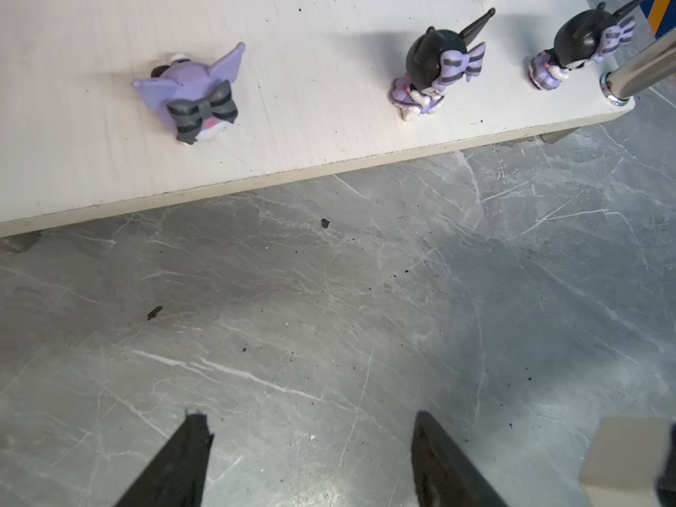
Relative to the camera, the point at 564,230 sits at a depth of thirty-five centimetres.
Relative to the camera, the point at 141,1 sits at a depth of eighteen centimetres.
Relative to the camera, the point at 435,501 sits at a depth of eight centimetres.
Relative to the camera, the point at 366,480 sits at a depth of twenty-four centimetres.
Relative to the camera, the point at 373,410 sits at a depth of twenty-five centimetres.
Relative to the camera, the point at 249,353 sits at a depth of twenty-three centimetres.
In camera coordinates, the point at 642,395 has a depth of thirty-four centimetres.
